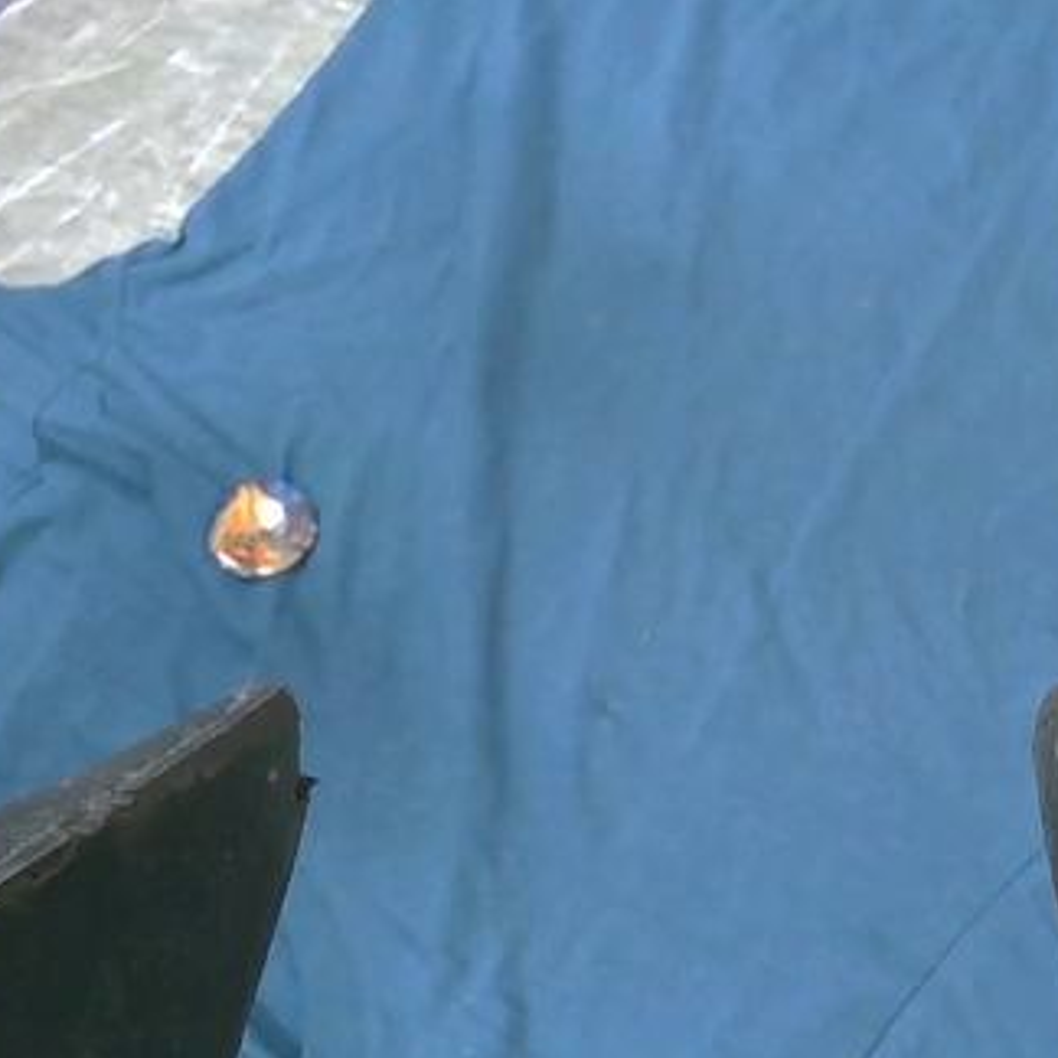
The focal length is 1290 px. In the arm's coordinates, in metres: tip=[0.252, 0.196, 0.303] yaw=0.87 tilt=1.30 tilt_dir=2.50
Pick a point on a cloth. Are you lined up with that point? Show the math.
Cloth: pixel (791, 298)
Where the gripper would land if it went straight down: (907, 983)
Gap right in the picture ≈ -0.030 m
Gap up in the picture ≈ 0.260 m
Picture right, in the arm's axes = (cos(yaw), sin(yaw)) = (cos(0.87), sin(0.87)) = (0.645, 0.764)
Picture up, in the arm's axes = (-sin(yaw), cos(yaw)) = (-0.764, 0.645)
Move = gap right * picture right + gap up * picture up = -0.030 * (0.645, 0.764) + 0.260 * (-0.764, 0.645) = (-0.218, 0.145) m
Goal = tip + move = (0.252, 0.196) + (-0.218, 0.145) = (0.034, 0.341) m
Distance to move = sqrt((-0.218)^2 + 0.145^2) = 0.262 m
Lined up (within 0.02 m)? 0.262 >= 0.02, so no
